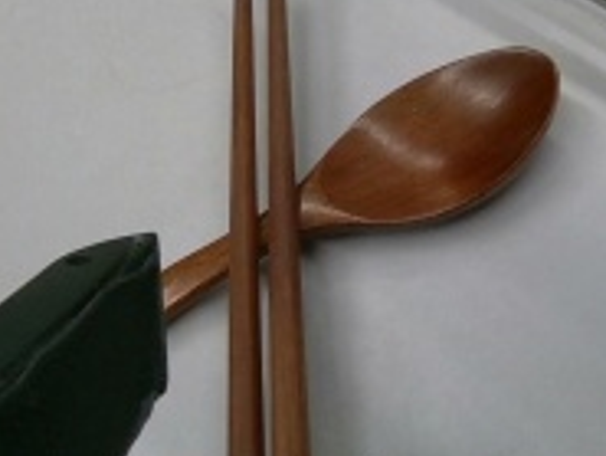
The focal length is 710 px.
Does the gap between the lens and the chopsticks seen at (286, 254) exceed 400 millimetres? no
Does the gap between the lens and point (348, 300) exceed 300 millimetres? no
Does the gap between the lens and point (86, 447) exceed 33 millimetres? yes
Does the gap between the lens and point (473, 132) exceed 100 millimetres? yes
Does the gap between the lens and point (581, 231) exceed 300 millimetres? no
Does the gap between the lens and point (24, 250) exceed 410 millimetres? no
